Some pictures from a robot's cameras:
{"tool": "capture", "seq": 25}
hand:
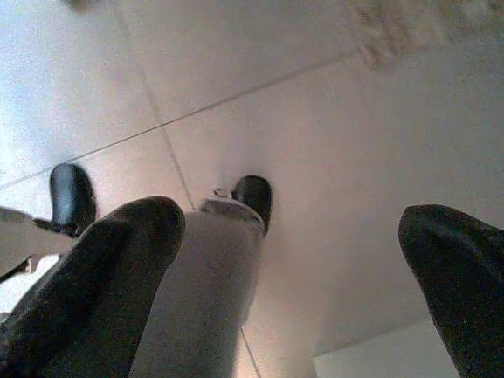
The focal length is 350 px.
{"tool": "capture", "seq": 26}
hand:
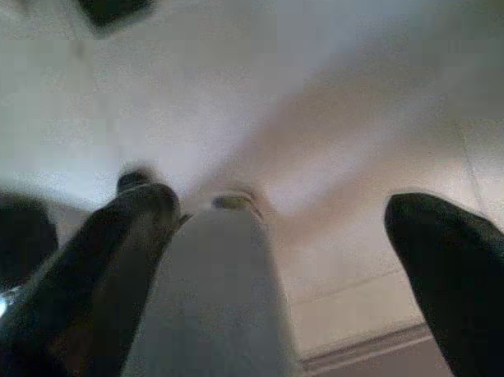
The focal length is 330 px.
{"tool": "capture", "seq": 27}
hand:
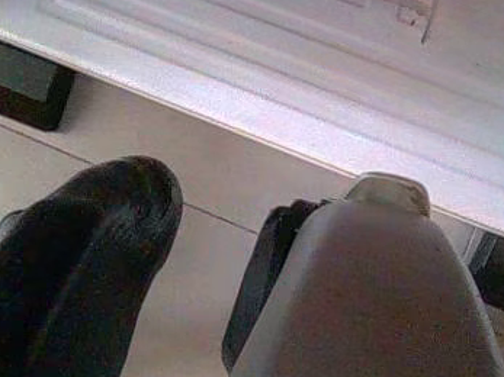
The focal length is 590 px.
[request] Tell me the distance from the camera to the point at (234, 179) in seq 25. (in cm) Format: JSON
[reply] {"estimate_cm": 59.0}
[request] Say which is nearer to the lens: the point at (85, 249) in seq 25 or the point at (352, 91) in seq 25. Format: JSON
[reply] {"estimate": "point at (85, 249) in seq 25"}
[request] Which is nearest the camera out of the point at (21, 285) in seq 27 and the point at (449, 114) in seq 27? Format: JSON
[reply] {"estimate": "point at (21, 285) in seq 27"}
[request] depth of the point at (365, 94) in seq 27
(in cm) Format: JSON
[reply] {"estimate_cm": 40.1}
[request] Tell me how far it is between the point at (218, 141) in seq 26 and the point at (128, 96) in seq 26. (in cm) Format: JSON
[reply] {"estimate_cm": 17.7}
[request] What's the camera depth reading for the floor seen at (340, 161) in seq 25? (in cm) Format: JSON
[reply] {"estimate_cm": 58.3}
